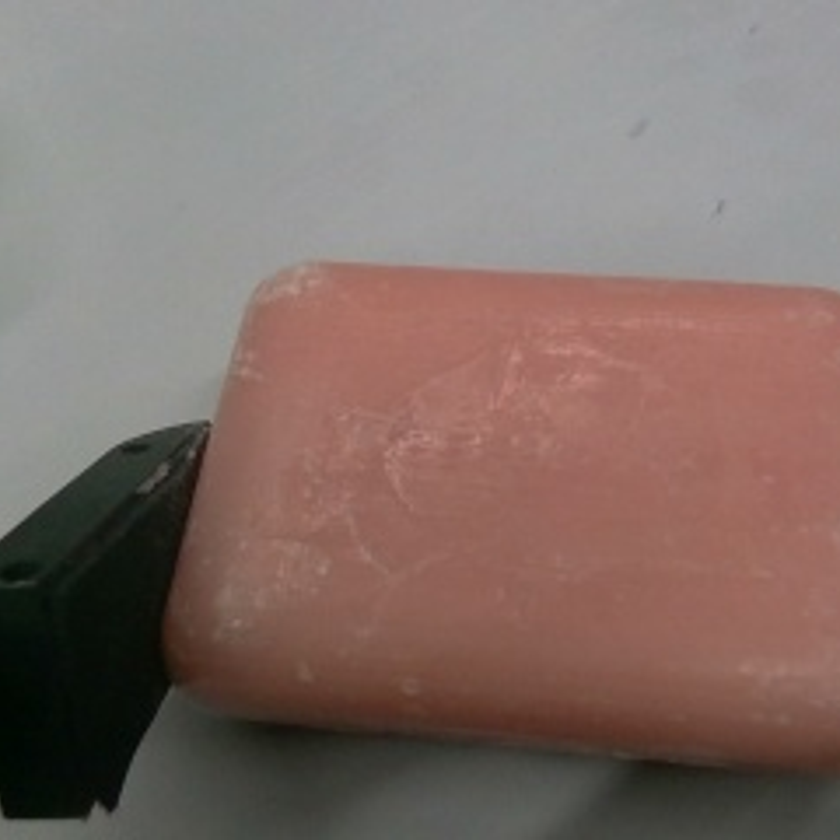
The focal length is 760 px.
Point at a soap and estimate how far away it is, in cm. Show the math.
Pixel: (554, 533)
Edges: (551, 743), (583, 279)
Size in pixels = sqrt((583 - 551)**2 + (743 - 279)**2) = 465 px
True size ~ 4.5 cm
Distance = focal length * true size / size in pixels = 760 * 4.5 / 465 = 7.4 cm
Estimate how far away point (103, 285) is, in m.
0.125
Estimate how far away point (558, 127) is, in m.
0.138
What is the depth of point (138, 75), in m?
0.148
